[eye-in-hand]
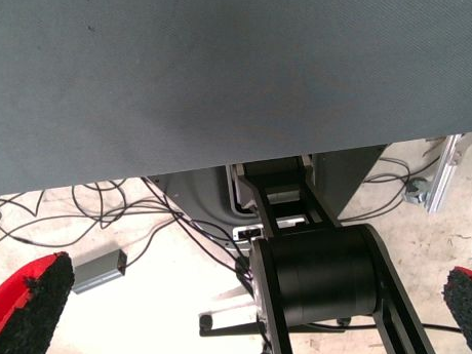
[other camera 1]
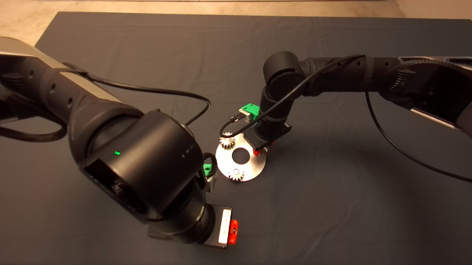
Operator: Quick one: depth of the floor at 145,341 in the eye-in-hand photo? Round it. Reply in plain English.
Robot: The distance from the camera to the floor at 145,341 in the eye-in-hand photo is 167 cm.
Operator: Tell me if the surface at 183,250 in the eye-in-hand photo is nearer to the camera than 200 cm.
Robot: Yes
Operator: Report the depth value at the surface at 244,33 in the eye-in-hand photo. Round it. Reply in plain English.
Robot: The surface at 244,33 in the eye-in-hand photo lies at roughly 19 cm from the camera.
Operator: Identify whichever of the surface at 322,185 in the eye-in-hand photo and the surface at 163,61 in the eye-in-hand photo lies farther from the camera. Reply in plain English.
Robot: Ranking the surface at 322,185 in the eye-in-hand photo and the surface at 163,61 in the eye-in-hand photo by depth, the farther comes out as the surface at 322,185 in the eye-in-hand photo.
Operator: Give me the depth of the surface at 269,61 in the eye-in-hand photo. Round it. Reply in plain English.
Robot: Measured from the camera, the surface at 269,61 in the eye-in-hand photo is 20 cm away.
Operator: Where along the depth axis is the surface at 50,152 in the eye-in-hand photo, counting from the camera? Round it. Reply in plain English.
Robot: The range from the camera to the surface at 50,152 in the eye-in-hand photo is 22 cm.
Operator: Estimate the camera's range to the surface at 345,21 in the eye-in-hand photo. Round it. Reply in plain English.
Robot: The surface at 345,21 in the eye-in-hand photo appears at a camera distance of 20 cm.
